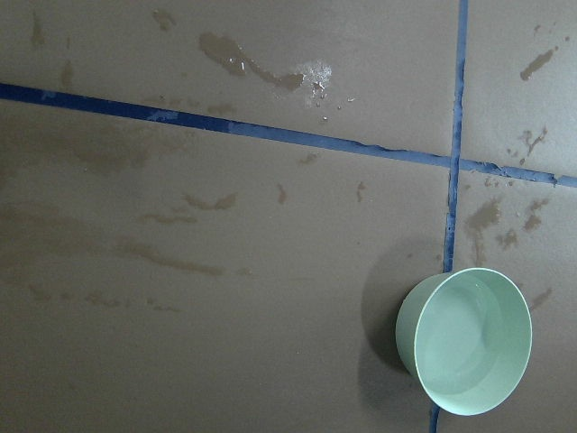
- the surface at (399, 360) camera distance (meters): 0.368
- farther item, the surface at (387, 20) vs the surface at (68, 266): surface at (387, 20)
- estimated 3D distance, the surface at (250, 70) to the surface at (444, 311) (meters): 0.263
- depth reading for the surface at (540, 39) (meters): 0.420
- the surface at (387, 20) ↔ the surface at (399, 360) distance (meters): 0.296
